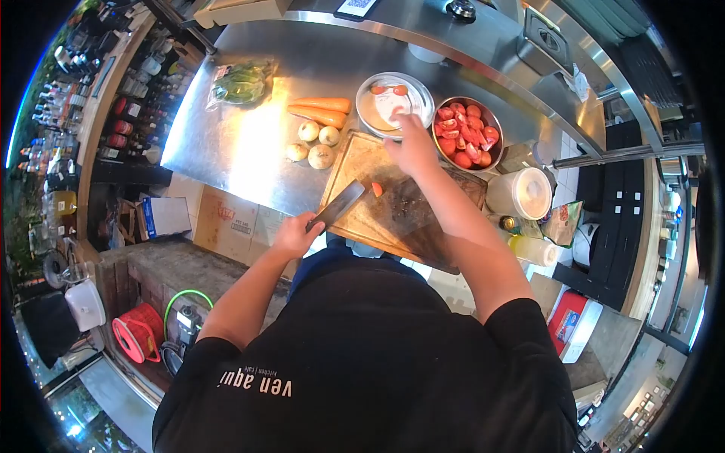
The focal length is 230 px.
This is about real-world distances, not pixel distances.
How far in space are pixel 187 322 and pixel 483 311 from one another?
107.0 cm

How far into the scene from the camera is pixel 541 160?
440mm

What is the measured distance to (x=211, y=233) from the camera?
55.81 inches

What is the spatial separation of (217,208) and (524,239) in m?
1.728

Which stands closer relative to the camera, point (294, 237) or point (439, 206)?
point (439, 206)

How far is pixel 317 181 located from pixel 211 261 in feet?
3.631

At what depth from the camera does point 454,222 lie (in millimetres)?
393

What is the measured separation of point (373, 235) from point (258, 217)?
1053mm

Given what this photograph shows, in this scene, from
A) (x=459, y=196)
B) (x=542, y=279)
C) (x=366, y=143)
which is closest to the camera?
(x=459, y=196)

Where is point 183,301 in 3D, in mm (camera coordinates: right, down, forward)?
(-795, 347, 802)

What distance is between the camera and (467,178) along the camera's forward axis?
2.055ft

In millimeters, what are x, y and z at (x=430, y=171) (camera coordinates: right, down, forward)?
(143, -106, 433)

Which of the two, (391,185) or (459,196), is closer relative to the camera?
(459,196)

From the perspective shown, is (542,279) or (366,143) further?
(542,279)

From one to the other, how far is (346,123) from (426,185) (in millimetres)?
357

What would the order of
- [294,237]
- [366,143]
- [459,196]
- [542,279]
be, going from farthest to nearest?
[542,279] > [366,143] > [294,237] > [459,196]

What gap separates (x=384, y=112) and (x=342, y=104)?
125mm

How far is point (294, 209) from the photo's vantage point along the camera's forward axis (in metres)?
0.677

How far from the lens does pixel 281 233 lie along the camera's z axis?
54.7 centimetres

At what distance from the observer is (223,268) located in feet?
4.137

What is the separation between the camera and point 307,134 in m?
0.614

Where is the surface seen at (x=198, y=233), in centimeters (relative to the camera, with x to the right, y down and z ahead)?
(-116.9, 5.9, 142.5)

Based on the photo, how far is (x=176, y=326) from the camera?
81.9cm
